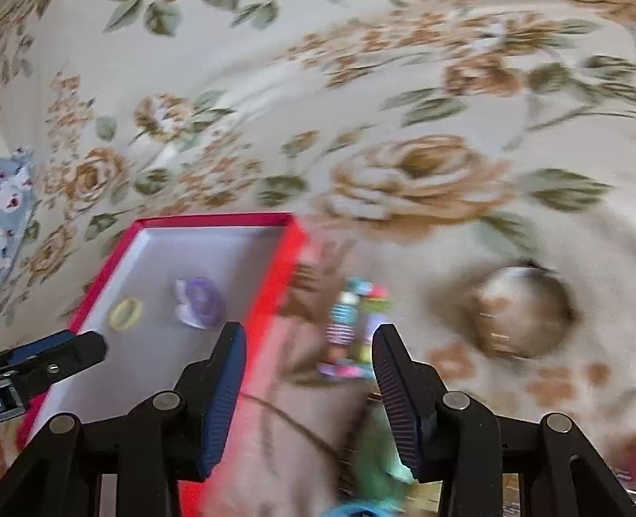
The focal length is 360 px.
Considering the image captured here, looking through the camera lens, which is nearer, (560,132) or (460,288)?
(460,288)

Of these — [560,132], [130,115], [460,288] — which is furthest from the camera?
[130,115]

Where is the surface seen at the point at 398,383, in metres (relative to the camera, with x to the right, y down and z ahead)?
(0.021, 0.033, 0.089)

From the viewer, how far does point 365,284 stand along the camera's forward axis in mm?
239

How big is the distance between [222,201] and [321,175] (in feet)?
0.392

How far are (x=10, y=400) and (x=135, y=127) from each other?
1.622 ft

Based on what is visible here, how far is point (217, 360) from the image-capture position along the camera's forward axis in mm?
96

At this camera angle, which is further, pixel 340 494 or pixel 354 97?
pixel 354 97

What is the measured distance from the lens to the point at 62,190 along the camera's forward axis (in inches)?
22.33

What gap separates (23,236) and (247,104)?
23.54 inches

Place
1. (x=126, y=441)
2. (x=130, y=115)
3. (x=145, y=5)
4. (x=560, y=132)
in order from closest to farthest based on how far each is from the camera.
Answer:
(x=126, y=441) → (x=560, y=132) → (x=145, y=5) → (x=130, y=115)

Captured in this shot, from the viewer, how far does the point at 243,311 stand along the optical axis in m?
0.269

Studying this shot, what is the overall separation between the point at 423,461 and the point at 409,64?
0.402 m

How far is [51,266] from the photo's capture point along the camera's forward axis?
485mm

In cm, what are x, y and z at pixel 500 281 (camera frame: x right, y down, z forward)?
(10.9, 1.5, 19.8)

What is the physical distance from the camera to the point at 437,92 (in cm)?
32.6

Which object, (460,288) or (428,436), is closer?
(428,436)

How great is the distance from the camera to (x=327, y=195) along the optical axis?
305mm

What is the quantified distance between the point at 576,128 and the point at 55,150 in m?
0.788

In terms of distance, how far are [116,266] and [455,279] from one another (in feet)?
1.101

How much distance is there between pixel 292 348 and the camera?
24.0 centimetres

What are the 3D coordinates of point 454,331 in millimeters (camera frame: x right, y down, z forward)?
(79, 42, 197)

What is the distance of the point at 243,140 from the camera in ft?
1.393
